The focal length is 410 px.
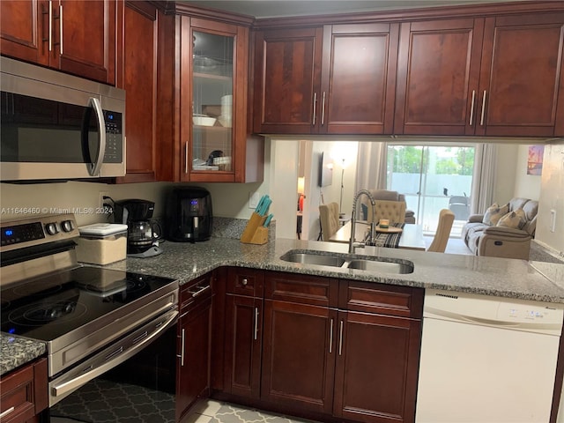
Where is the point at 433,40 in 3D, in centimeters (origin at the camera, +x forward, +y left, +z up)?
(232, -85, 96)

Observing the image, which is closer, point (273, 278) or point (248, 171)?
point (273, 278)

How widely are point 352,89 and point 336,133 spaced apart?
0.90ft

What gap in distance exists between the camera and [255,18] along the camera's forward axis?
8.54 ft

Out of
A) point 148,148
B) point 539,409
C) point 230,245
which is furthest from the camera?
point 230,245

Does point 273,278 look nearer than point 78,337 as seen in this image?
No

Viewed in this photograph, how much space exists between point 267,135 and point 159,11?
0.97 meters

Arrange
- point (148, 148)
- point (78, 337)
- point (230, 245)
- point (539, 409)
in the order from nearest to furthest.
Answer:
point (78, 337)
point (539, 409)
point (148, 148)
point (230, 245)

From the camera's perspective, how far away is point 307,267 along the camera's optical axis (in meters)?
2.21

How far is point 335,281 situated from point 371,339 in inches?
13.7

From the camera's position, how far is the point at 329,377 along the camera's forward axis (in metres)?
2.20

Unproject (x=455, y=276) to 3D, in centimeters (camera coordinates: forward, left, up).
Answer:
(212, -89, -33)

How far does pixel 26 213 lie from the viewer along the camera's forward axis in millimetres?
1904

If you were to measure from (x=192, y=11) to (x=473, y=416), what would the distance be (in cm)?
265

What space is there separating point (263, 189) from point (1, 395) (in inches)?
81.7

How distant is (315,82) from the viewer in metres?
2.52

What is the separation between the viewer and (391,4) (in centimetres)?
246

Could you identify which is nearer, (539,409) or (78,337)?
(78,337)

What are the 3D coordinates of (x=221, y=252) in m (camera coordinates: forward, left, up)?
(2.52, 0.37, -0.25)

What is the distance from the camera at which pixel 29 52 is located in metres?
1.48

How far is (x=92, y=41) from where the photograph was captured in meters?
1.78

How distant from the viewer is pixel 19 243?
178cm

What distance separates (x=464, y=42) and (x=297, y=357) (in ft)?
6.44
